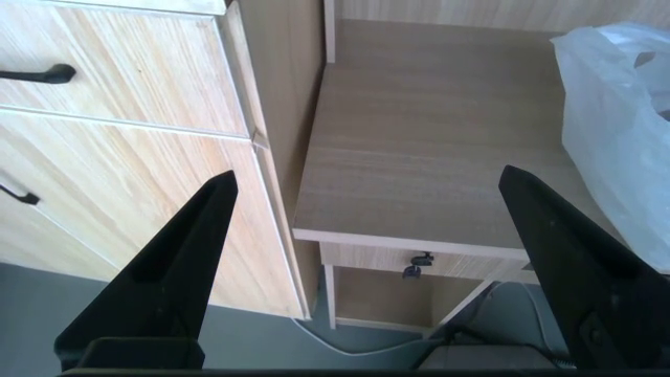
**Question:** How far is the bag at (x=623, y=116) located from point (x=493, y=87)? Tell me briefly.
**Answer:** Estimated: 10.6 in.

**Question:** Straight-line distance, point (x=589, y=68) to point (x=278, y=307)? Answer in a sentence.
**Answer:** I get 31.6 in.

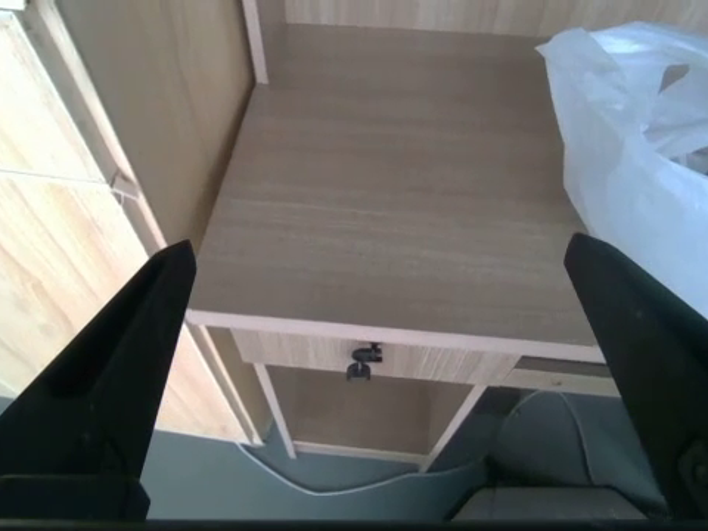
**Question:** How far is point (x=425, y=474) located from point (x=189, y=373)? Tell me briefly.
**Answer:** Estimated: 23.3 in.

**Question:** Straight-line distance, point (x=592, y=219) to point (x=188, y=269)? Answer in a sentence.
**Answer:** I get 14.0 in.

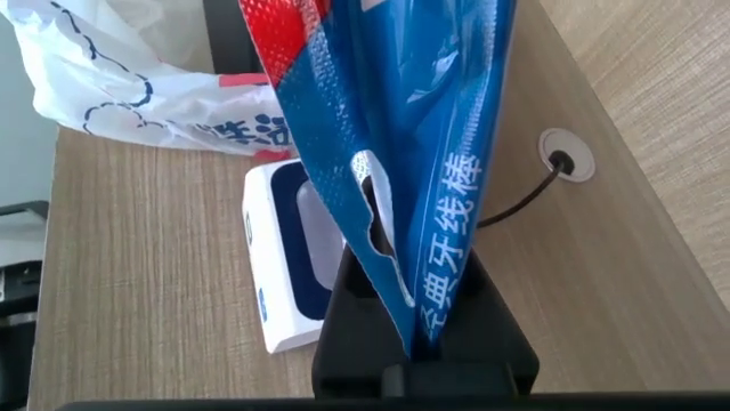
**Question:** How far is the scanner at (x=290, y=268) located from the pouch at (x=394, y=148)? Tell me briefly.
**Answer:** Estimated: 5.0 in.

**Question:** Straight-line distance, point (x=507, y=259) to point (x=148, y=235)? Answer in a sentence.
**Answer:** I get 9.6 in.

